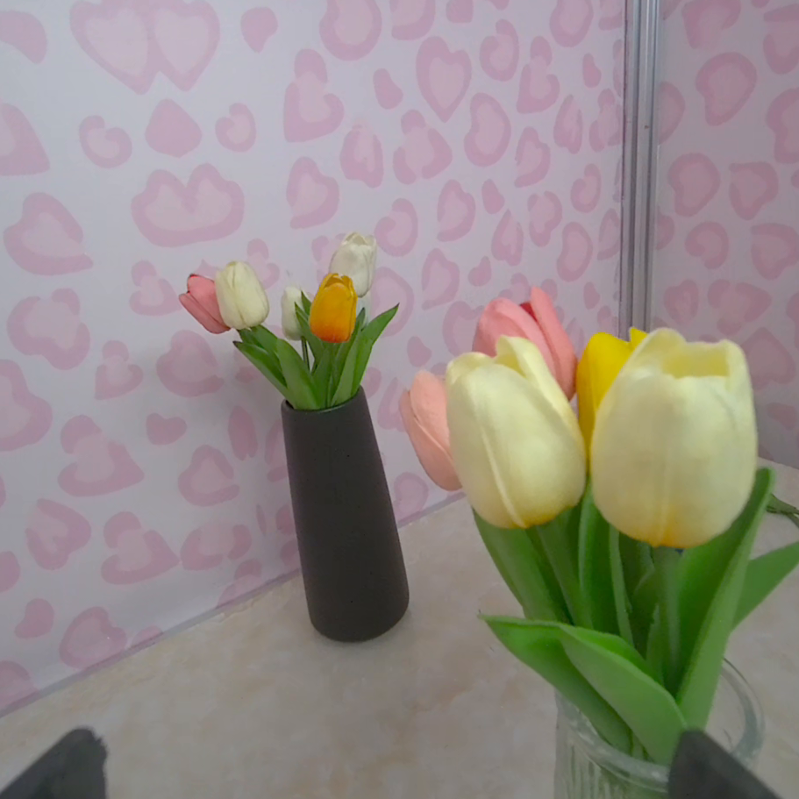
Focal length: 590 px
Sweeping your eyes across the image from left to right, which do you reach first, the yellow tulip near (x=674, y=451) or the black vase?
the black vase
In the picture, if the yellow-cream tulip near (x=597, y=363) slid a little to the right, would the sideways gap between the yellow-cream tulip near (x=597, y=363) and the black vase widen?
yes
If the green leaf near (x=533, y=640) swapped spots with whatever lies at the centre of the frame, would the centre item head left or right?
right
Seen from the camera, in which direction would pushing the yellow tulip near (x=674, y=451) sideways never bring it nearer to the green leaf: left or right?
right
Which way should the wrist camera pan, left or right, to push the yellow-cream tulip near (x=597, y=363) out of the image soonest?
left
On a crowded shelf, which would be harder to squeeze into a gap, the black vase or the yellow tulip near (x=674, y=451)?
the black vase
